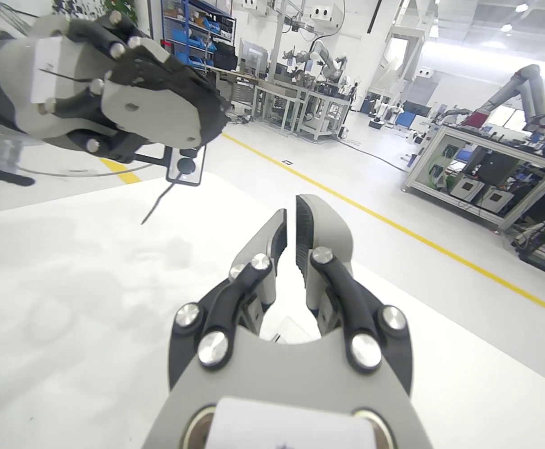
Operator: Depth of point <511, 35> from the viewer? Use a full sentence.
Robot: The range from the camera to point <511, 35> is 339.0 centimeters.
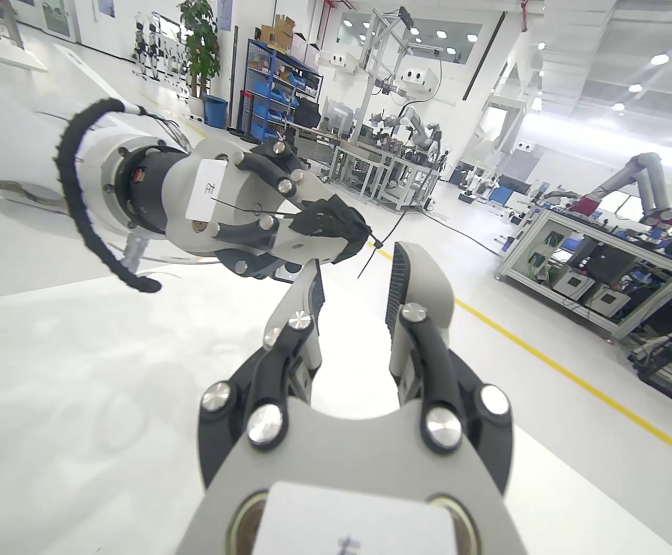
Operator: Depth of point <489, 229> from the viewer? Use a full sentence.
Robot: The range from the camera to point <489, 229> is 481.9 centimeters.
